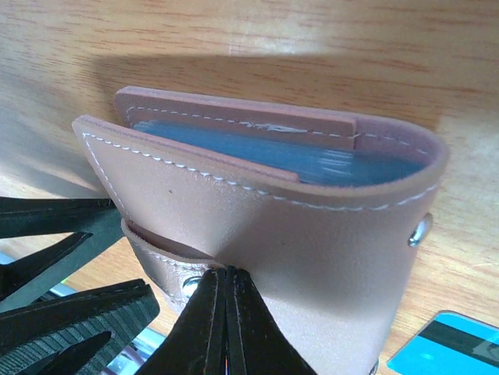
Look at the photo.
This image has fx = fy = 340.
The planar move that aligns the end effector with the card holder at pixel (327, 249) is 0.022 meters to the right and 0.024 meters up.
The move that takes the tool tip to the blue credit card at pixel (456, 344), in its own frame, is 0.066 meters to the right, 0.015 meters down and 0.007 meters back.
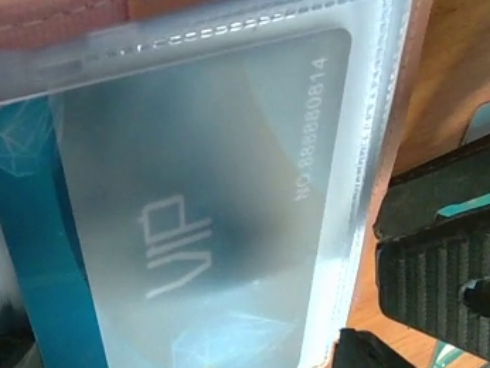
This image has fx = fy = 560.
The planar move that aligns the end effector with the teal VIP card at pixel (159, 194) is 0.005 meters to the left and 0.032 meters up.
